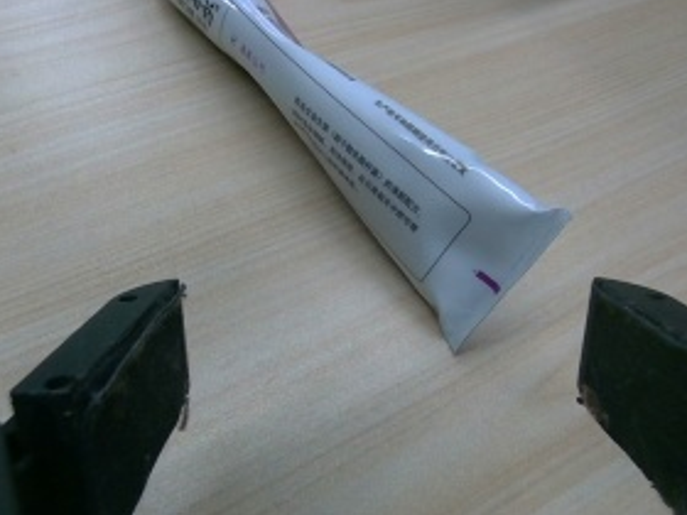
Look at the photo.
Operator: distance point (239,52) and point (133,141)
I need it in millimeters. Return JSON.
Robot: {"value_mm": 45}
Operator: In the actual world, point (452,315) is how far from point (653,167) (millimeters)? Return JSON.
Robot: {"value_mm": 110}
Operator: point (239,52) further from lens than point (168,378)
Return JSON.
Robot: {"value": true}
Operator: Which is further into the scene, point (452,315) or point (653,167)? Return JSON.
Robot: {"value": "point (653,167)"}
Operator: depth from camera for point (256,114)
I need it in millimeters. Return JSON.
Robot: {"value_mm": 188}
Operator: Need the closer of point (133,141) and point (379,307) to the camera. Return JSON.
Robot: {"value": "point (379,307)"}
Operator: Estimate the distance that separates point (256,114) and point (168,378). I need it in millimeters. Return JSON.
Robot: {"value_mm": 124}
